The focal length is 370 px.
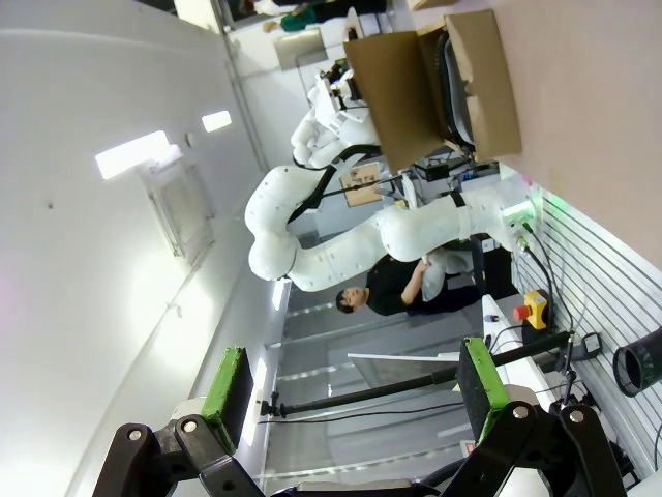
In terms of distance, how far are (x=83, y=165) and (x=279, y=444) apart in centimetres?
300.1

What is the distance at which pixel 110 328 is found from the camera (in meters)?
1.850

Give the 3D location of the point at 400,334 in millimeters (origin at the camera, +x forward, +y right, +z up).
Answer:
(4143, 788, -884)

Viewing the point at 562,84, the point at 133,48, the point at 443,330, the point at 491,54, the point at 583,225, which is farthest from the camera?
the point at 443,330

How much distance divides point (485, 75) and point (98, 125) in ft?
8.102

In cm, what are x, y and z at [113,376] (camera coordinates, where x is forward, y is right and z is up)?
(175.2, -118.9, -65.5)

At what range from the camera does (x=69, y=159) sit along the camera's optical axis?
1.780 m

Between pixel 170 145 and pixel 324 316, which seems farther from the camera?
pixel 324 316

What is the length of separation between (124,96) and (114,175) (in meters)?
0.757

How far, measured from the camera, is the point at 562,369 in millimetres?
710

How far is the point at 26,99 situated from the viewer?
4.696ft

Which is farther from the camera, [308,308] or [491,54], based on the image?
[308,308]

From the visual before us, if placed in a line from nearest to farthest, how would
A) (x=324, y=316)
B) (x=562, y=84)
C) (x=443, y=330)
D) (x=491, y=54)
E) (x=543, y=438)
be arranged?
(x=543, y=438) < (x=562, y=84) < (x=491, y=54) < (x=443, y=330) < (x=324, y=316)

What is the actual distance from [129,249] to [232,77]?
162.15 inches

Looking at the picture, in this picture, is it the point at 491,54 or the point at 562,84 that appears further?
the point at 491,54

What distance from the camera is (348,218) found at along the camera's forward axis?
553.4 centimetres

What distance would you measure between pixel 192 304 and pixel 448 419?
8.332 ft

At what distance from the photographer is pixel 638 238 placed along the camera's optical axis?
12.12 inches

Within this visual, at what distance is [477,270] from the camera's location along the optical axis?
7.714 ft

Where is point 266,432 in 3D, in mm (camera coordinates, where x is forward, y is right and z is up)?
(3438, -641, -1746)

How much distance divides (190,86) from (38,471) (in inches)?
153.21

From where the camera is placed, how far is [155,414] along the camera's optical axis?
1.978m

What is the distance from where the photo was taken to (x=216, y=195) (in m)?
3.825
